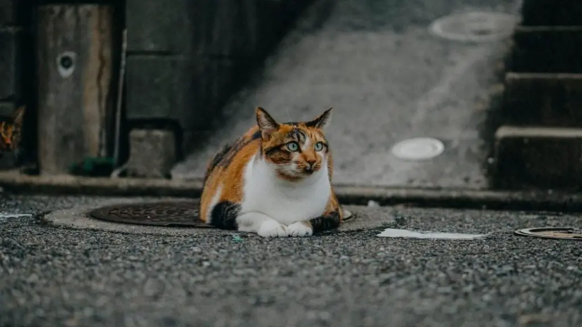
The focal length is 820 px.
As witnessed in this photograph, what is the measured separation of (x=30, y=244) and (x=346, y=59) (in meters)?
5.29

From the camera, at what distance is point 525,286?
3.66m

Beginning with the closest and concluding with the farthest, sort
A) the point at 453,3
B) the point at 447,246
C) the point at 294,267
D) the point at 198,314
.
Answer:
the point at 198,314 < the point at 294,267 < the point at 447,246 < the point at 453,3

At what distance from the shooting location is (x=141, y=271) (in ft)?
12.8

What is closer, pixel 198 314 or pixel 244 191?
pixel 198 314

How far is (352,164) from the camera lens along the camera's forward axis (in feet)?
25.6

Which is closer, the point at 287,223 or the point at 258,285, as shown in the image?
the point at 258,285

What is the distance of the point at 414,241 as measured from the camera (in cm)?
498

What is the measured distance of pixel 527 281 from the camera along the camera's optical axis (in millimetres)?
3777

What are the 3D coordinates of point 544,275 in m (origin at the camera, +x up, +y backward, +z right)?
(-0.54, -3.94, 1.22)

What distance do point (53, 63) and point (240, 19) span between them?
2.08 m

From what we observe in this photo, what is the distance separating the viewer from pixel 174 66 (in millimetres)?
8359

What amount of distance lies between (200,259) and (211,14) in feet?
16.2

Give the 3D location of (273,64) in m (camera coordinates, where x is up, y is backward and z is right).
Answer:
(1.15, -9.46, -0.20)

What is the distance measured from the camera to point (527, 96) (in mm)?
7516

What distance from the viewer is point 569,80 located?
7410 mm

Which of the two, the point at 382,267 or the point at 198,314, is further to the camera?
the point at 382,267

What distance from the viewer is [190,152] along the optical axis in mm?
8469

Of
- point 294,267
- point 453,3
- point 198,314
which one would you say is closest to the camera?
point 198,314

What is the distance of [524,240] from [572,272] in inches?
42.9

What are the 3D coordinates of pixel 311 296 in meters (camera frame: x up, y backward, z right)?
(-0.55, -3.41, 0.08)

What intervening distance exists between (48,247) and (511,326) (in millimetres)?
2703

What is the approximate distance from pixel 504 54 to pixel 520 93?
1.57 m
